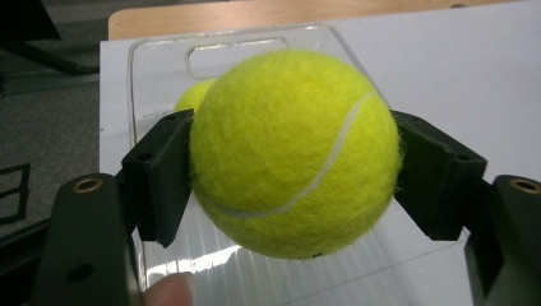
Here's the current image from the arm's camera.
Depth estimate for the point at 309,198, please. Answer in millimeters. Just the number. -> 78
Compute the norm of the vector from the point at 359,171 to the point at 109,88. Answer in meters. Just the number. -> 0.269
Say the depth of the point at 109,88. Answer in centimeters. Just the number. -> 26.6
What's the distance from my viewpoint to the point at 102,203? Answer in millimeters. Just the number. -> 66
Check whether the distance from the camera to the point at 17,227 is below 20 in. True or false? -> False.
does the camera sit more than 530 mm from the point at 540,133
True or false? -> False.
